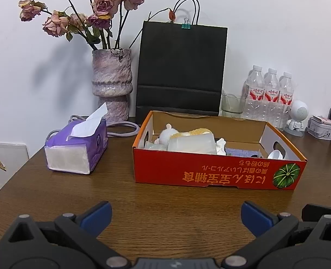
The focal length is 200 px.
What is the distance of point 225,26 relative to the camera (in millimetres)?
612

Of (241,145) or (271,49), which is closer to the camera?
(241,145)

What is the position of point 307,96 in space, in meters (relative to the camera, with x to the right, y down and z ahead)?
(0.572, -0.169, 0.676)

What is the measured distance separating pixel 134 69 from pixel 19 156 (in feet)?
2.419

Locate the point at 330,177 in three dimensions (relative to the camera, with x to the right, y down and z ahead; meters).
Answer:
(0.429, 0.101, 0.391)

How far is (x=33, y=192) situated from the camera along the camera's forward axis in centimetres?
30.9

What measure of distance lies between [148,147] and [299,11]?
0.763 meters

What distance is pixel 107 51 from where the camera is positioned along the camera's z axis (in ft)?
1.785

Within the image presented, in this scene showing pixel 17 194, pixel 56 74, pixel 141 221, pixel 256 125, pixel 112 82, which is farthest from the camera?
pixel 56 74

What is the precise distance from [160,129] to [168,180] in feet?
0.737

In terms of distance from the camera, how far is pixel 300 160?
13.20 inches

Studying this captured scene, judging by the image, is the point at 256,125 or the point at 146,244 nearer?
the point at 146,244

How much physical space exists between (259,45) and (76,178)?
2.295ft

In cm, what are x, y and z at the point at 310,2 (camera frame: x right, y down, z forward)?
(55.7, -55.0, 52.3)

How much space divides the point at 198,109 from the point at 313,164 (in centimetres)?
37.8

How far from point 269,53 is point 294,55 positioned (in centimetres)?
11.2

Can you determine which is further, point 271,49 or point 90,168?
point 271,49

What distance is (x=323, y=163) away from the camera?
18.20 inches

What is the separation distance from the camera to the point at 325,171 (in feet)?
1.362

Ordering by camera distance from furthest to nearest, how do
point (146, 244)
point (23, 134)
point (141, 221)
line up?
point (23, 134) > point (141, 221) > point (146, 244)

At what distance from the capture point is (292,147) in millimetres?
374

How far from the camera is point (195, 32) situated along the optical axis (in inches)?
21.28

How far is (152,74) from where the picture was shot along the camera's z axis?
0.583 meters
